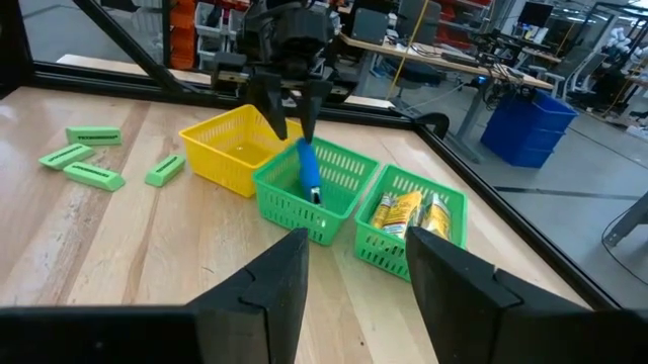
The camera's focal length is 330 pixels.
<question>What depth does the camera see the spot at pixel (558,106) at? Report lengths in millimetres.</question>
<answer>2917</answer>
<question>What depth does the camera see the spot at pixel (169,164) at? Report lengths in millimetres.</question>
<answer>419</answer>
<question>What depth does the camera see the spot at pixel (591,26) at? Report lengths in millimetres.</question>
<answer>3963</answer>
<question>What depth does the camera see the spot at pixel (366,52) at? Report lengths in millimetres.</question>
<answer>2447</answer>
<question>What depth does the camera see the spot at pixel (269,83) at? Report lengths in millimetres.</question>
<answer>367</answer>
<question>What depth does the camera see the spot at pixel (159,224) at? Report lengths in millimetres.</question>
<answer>342</answer>
